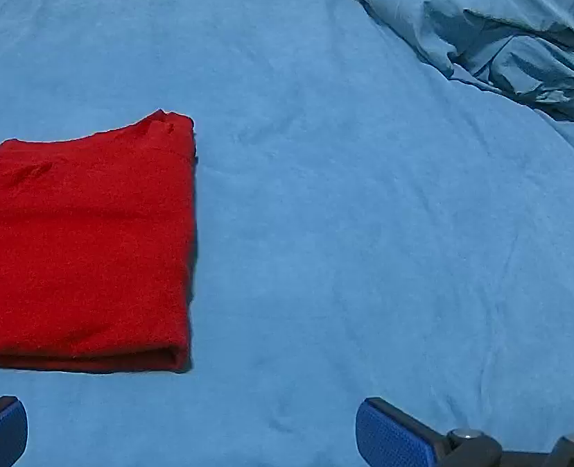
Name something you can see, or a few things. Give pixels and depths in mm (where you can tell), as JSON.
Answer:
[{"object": "red garment", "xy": [59, 255]}, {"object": "blue bed sheet", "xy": [354, 198], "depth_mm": 499}]

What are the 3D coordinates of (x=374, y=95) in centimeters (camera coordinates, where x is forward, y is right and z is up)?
(68.2, 12.3, 18.8)

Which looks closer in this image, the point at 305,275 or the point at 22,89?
the point at 305,275

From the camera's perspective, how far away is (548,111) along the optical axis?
2.305 feet

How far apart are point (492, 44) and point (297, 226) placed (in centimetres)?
45.2

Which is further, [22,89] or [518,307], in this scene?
[22,89]

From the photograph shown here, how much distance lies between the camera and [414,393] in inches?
13.08

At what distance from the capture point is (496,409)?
32.3 cm

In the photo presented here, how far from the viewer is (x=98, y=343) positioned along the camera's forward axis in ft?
1.029

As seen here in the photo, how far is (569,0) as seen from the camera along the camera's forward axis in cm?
61.8

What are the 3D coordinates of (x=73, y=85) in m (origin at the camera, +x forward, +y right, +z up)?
(0.666, -0.292, 0.218)

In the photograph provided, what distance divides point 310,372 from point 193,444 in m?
0.095

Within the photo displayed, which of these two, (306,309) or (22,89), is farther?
(22,89)

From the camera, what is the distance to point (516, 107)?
68.1cm

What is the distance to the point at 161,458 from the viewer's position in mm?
276

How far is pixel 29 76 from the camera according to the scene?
68.7cm

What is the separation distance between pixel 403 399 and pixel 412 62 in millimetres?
583

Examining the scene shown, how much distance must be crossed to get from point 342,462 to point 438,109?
1.687 feet
